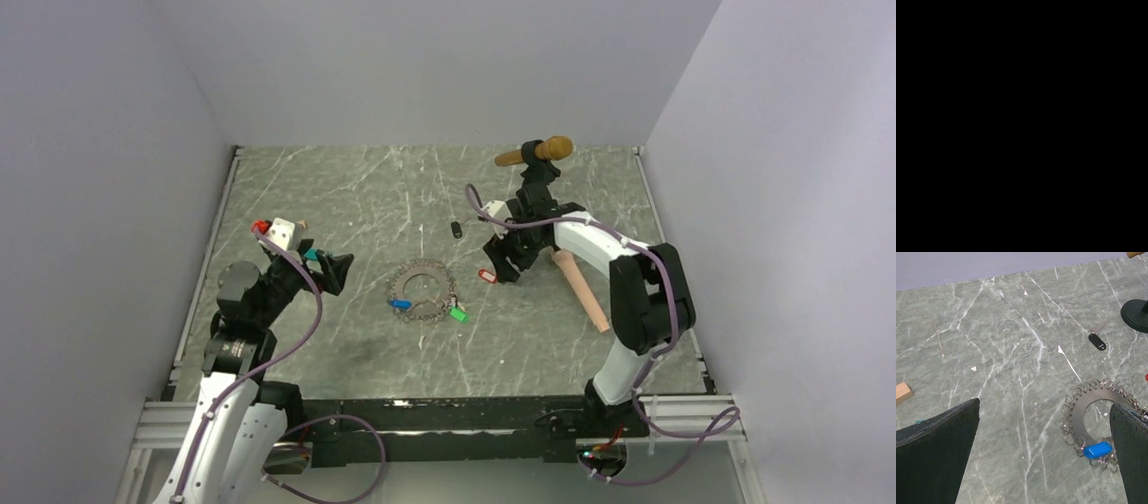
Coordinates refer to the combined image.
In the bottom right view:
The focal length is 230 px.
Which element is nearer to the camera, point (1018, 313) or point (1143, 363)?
point (1143, 363)

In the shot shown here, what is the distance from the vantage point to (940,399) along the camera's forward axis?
408 mm

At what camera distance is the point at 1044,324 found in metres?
0.513

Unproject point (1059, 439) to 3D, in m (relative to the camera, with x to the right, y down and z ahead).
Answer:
(0.063, 0.101, 0.369)

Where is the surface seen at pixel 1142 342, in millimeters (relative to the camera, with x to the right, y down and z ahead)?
(279, -83, 492)

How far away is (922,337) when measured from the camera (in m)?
0.484

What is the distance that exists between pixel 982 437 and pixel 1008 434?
4.0 cm

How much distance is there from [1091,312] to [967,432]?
0.496 metres

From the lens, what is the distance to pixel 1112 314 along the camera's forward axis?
0.541 metres

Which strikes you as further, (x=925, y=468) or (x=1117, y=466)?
(x=1117, y=466)

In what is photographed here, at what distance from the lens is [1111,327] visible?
51.6 cm

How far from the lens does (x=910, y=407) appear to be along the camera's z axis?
15.72 inches

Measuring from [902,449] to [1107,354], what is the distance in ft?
1.496

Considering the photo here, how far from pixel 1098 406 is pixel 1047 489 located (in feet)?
0.557

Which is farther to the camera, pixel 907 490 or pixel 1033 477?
pixel 1033 477

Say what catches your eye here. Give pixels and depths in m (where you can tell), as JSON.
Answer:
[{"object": "keyring", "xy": [1082, 416]}, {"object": "microphone stand", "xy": [1142, 315], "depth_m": 0.520}, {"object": "blue key", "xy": [1098, 449], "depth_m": 0.340}, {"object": "black key", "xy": [1097, 341], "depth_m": 0.486}]

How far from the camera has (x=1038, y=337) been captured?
0.493 meters

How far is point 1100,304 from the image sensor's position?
561 millimetres
